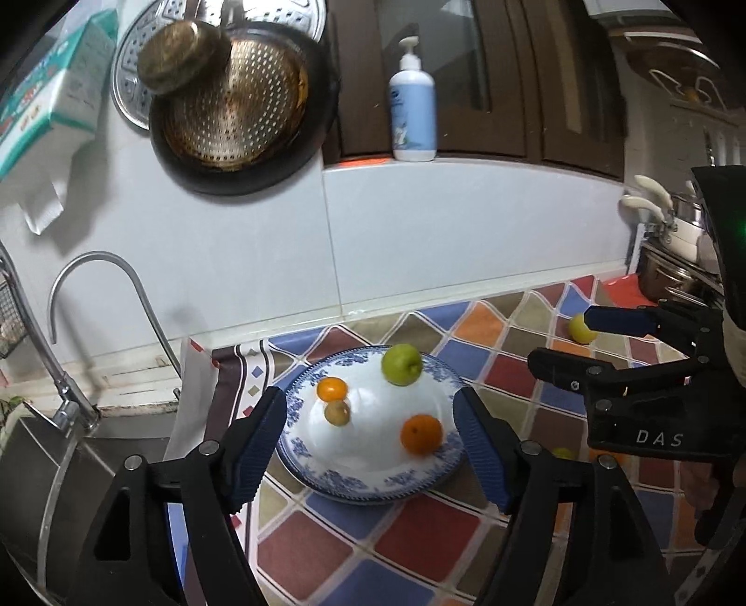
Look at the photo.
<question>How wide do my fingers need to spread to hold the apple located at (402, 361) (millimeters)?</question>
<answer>48 millimeters</answer>
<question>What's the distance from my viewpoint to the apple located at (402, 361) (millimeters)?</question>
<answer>319 millimeters</answer>
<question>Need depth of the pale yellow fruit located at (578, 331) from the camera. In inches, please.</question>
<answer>13.9 inches</answer>
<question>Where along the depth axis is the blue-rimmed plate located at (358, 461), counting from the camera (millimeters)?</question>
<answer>253 millimeters</answer>
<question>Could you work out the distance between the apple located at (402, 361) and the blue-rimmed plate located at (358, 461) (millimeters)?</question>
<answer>122 millimeters</answer>
